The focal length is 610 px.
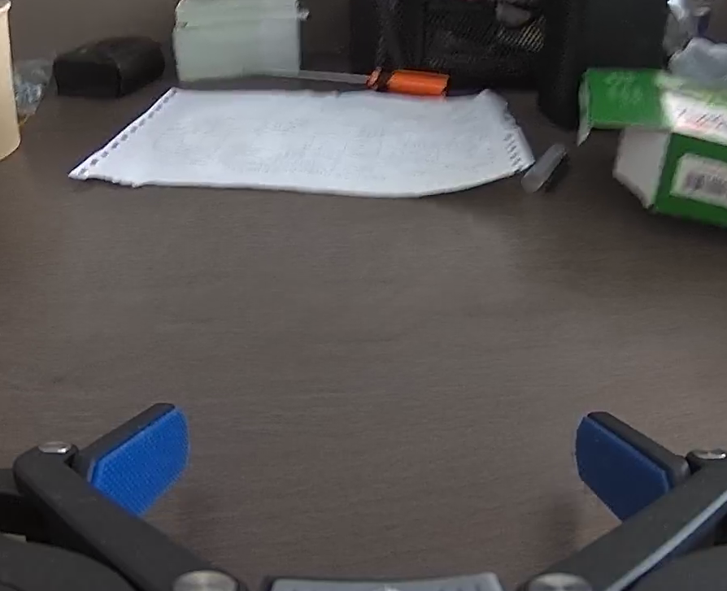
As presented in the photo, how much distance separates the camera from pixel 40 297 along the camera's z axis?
0.222 metres

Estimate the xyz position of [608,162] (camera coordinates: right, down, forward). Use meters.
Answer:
(0.136, -0.073, 0.312)

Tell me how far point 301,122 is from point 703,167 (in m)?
0.226

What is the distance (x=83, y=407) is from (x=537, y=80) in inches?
14.12

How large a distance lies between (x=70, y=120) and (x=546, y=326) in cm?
34.1

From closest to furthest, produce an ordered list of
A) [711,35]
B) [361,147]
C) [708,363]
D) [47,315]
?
[708,363] → [47,315] → [361,147] → [711,35]

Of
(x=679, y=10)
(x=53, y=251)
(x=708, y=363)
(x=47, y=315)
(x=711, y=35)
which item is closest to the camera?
(x=708, y=363)

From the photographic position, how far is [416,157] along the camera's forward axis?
1.015 feet

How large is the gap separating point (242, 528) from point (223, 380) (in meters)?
0.055

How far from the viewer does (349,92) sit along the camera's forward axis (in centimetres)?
39.0

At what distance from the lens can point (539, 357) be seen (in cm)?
19.5

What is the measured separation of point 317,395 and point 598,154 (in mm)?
230

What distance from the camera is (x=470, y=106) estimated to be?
0.365 m

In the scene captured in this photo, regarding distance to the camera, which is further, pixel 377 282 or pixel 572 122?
pixel 572 122

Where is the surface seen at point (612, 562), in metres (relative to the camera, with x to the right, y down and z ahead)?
(0.029, 0.031, 0.062)

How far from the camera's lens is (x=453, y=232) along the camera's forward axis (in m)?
0.254

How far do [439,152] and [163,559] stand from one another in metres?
0.279

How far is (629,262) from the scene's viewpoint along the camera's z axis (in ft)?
0.779

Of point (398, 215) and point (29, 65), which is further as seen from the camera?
point (29, 65)

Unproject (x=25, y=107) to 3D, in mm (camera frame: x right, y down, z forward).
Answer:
(-258, -139, 394)

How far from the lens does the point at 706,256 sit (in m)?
0.241

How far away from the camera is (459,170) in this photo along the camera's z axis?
295 millimetres

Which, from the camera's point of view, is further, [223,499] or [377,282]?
[377,282]
